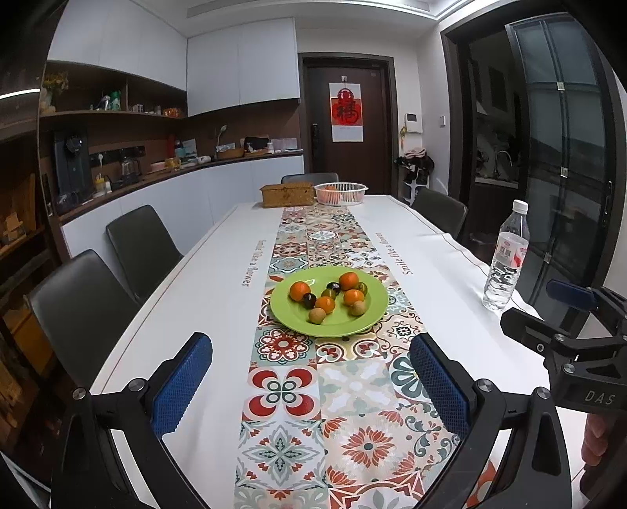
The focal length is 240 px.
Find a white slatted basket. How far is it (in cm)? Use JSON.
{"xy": [341, 193], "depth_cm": 106.0}
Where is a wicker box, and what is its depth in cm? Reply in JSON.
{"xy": [288, 195], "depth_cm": 112.0}
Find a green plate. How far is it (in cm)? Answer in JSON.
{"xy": [374, 292], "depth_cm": 45.0}
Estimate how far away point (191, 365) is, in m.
0.09
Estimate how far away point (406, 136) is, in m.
2.06
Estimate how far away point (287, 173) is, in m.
1.96
